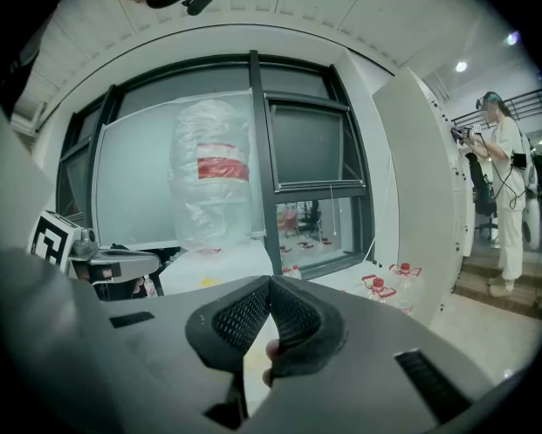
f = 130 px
Find the distance between the surface at x=319, y=133 and the camera.
=> About 109 centimetres from the camera.
Less than 60 centimetres between the lens and the surface at x=278, y=244?
=> no
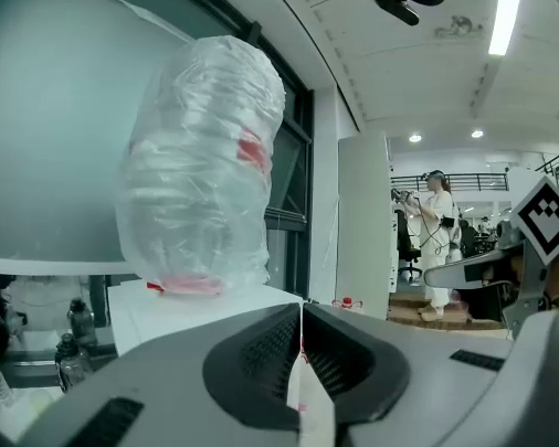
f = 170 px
Find the distance between the surface at x=344, y=215 and the camera.
=> About 131 centimetres from the camera.
Less than 100 centimetres between the lens and the surface at x=393, y=305?
=> no
